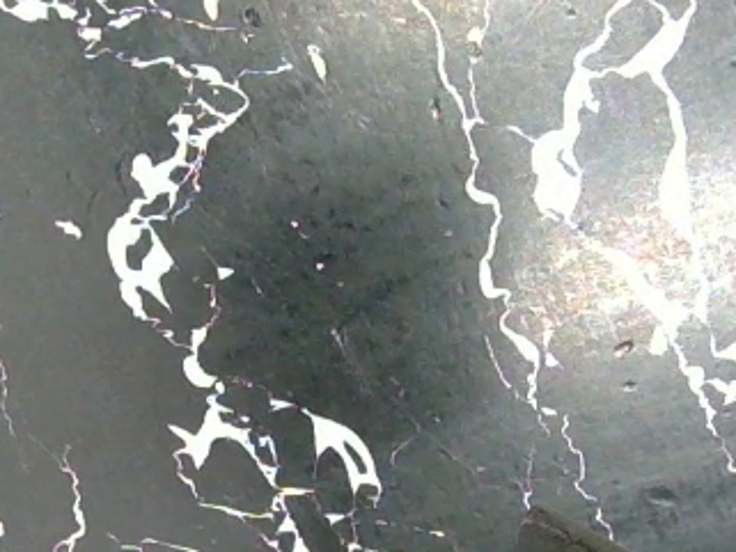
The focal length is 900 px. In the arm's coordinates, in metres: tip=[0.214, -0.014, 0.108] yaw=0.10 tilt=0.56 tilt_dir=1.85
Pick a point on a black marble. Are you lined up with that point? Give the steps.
Black marble: at (267, 218)
Where the gripper would land: (288, 364)
Offset right in the image ≈ -0.005 m
Offset up in the image ≈ 0.038 m
Image right, in the arm's axes = (cos(yaw), sin(yaw)) = (cos(0.10), sin(0.10)) = (0.995, 0.100)
Image up, in the arm's axes = (-sin(yaw), cos(yaw)) = (-0.100, 0.995)
Move = offset right · image right + offset up · image up = -0.005 · (0.995, 0.100) + 0.038 · (-0.100, 0.995) = (-0.009, 0.037) m
Goal = tip + move = (0.214, -0.014) + (-0.009, 0.037) = (0.205, 0.023) m
Distance to move = √((-0.009)² + 0.037²) = 0.038 m
Lined up (within 0.02 m)? 0.038 ≥ 0.02, so no
